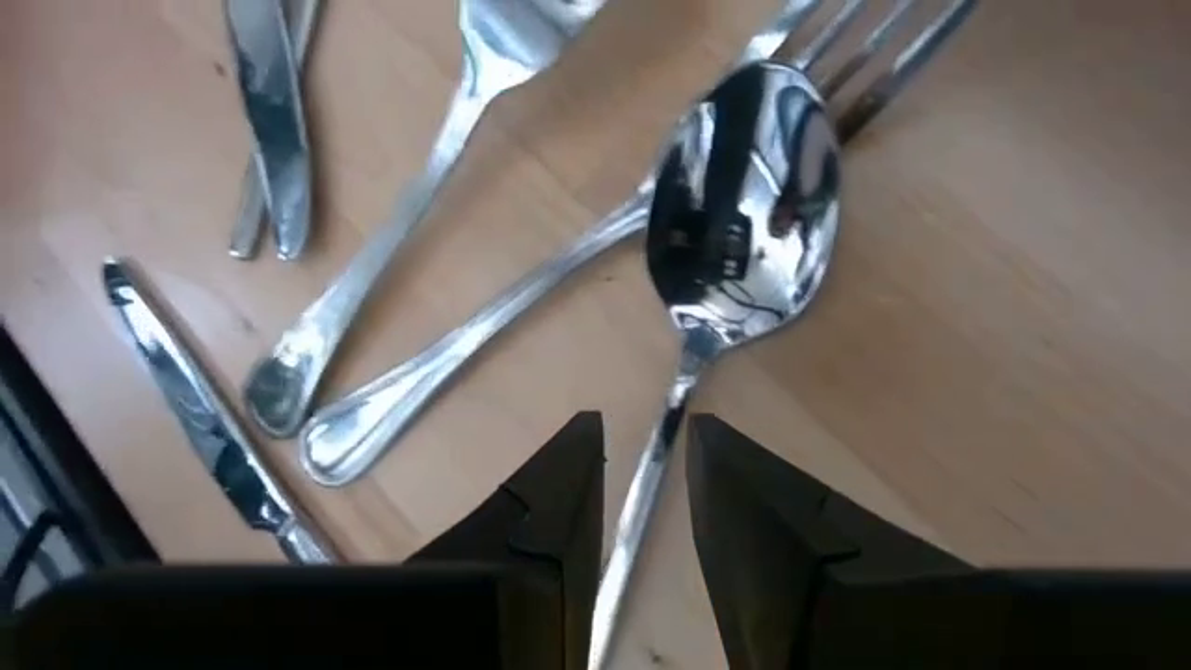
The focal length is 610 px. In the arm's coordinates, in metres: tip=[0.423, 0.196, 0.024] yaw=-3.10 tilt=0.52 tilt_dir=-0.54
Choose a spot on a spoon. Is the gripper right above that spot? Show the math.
Spoon: at (747, 187)
Going straight down, the gripper lands at: (692, 413)
Gap right in the picture ≈ 0.013 m
Gap up in the picture ≈ 0.046 m
Picture right, in the arm's axes = (cos(yaw), sin(yaw)) = (cos(-3.10), sin(-3.10)) = (-0.999, -0.042)
Picture up, in the arm's axes = (-sin(yaw), cos(yaw)) = (0.042, -0.999)
Move = gap right · picture right + gap up · picture up = 0.013 · (-0.999, -0.042) + 0.046 · (0.042, -0.999) = (-0.011, -0.046) m
New position = tip + move = (0.423, 0.196) + (-0.011, -0.046) = (0.412, 0.150) m
Distance to move = √((-0.011)² + (-0.046)²) = 0.047 m
Lined up (within 0.02 m)? 0.047 ≥ 0.02, so no
